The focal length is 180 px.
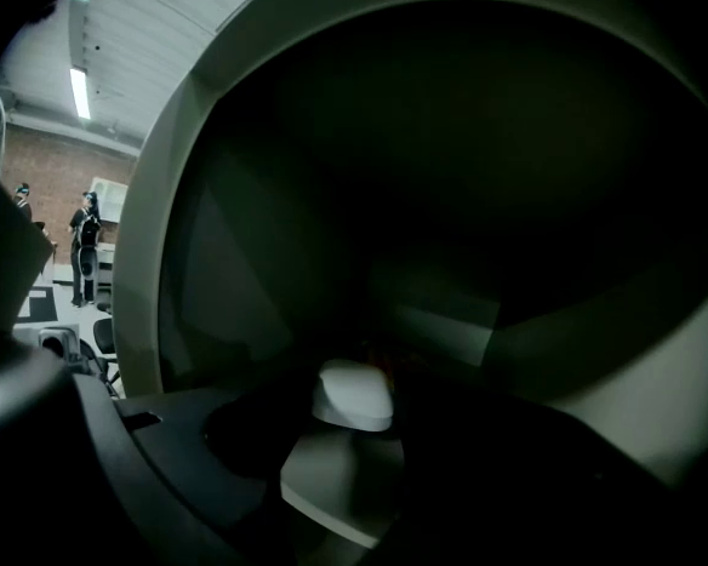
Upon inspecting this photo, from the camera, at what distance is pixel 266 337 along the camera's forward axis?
190mm

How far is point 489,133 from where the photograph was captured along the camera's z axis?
0.258 feet

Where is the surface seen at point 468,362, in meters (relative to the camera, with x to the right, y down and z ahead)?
(0.237, 0.168, 0.328)

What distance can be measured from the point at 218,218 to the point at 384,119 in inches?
5.51

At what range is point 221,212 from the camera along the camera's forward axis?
114mm

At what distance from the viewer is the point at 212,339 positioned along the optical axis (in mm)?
131

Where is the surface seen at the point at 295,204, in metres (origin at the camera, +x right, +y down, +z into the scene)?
(-0.062, -0.083, 0.178)

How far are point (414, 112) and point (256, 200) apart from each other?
5.42 inches

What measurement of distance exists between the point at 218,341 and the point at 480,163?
26.4 cm

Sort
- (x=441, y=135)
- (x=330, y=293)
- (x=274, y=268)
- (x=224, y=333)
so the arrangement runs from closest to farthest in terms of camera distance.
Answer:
(x=441, y=135) → (x=224, y=333) → (x=274, y=268) → (x=330, y=293)

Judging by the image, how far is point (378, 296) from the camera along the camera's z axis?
415mm

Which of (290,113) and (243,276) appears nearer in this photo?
(290,113)

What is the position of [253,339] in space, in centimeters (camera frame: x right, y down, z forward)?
(-10.5, 6.1, 17.5)

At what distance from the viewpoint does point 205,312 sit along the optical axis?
0.122 m

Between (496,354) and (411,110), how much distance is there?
1.188 ft

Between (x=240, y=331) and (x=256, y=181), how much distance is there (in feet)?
0.453

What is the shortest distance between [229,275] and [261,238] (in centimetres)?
4.4

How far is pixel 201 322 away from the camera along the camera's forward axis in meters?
0.120

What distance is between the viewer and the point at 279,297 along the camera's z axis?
195 millimetres

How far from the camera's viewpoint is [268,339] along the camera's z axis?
19.4 centimetres

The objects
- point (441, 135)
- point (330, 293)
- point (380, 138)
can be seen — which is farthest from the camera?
point (330, 293)

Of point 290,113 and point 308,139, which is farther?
point 308,139

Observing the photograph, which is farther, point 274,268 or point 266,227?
point 274,268
